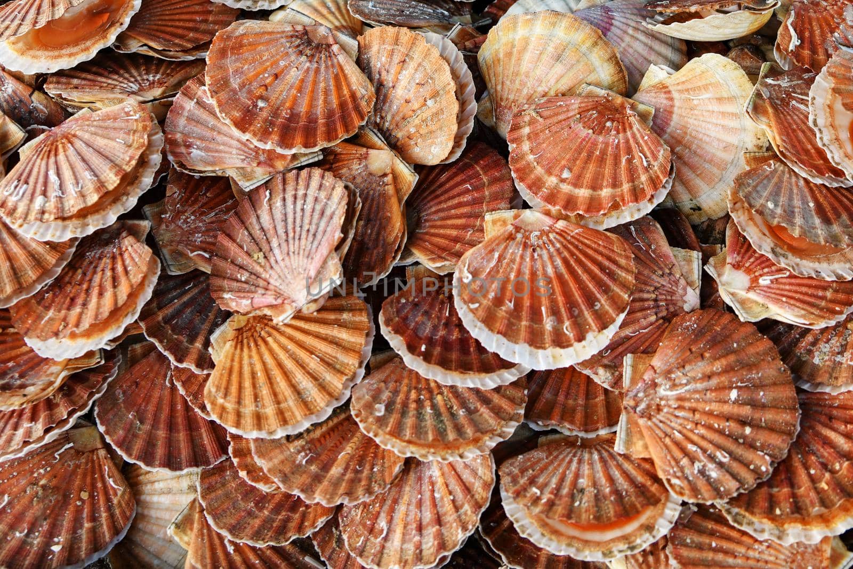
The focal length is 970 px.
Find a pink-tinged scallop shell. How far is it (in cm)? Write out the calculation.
Location: (712, 407)
Edge pixels: (706, 310), (719, 499)
Size in the image = sqrt((719 - 706)**2 + (499 - 310)**2) = 189 px
Real size ~ 12.2 cm
Depth = focal length * real size / size in the image = 970 * 12.2 / 189 = 62.6 cm
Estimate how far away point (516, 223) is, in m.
0.640
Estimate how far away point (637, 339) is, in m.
0.659
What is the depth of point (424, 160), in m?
0.686
